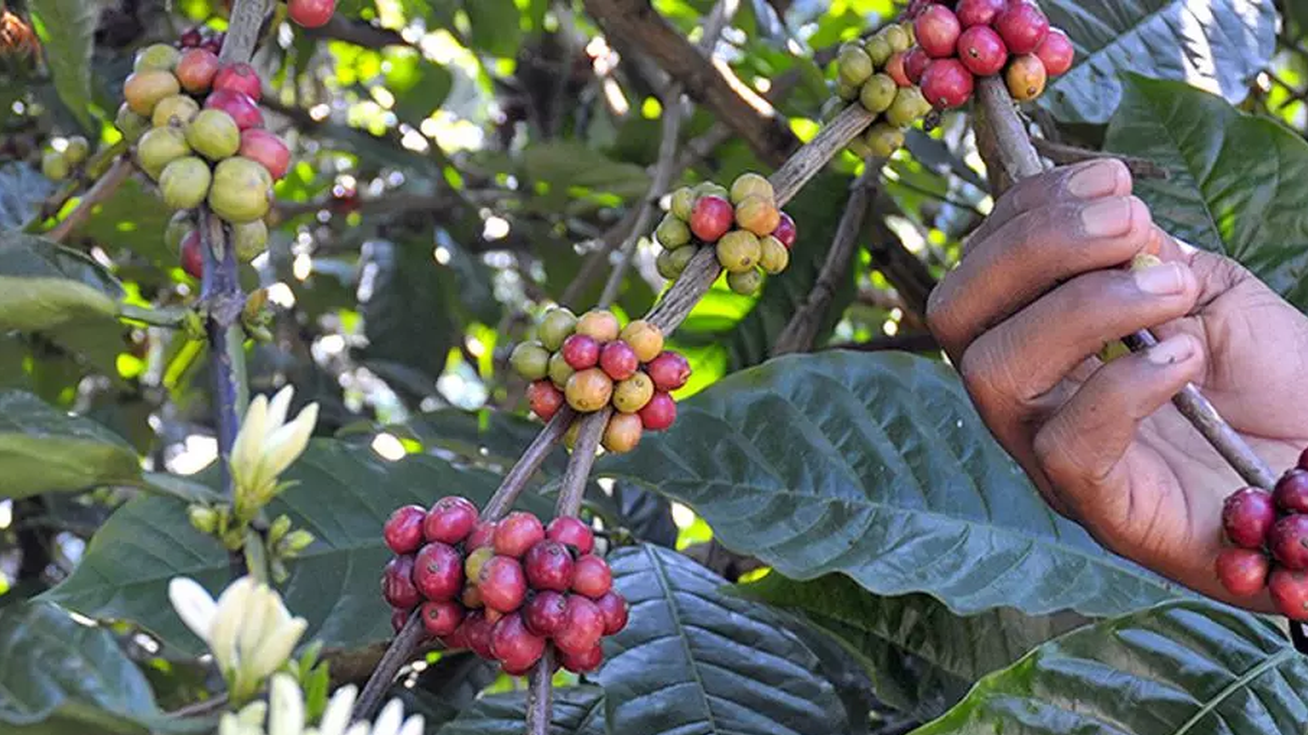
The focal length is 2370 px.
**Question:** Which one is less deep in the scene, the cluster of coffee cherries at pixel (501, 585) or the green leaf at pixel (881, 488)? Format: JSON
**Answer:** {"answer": "cluster of coffee cherries"}

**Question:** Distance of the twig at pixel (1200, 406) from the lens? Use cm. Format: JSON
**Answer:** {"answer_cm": 53.9}

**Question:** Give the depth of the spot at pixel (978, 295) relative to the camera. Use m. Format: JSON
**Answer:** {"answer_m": 0.639}

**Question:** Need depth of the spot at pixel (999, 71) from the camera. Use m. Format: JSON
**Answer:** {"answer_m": 0.590}

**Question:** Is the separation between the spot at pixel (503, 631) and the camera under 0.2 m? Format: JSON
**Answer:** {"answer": false}

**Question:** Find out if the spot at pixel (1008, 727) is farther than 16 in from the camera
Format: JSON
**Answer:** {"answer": true}

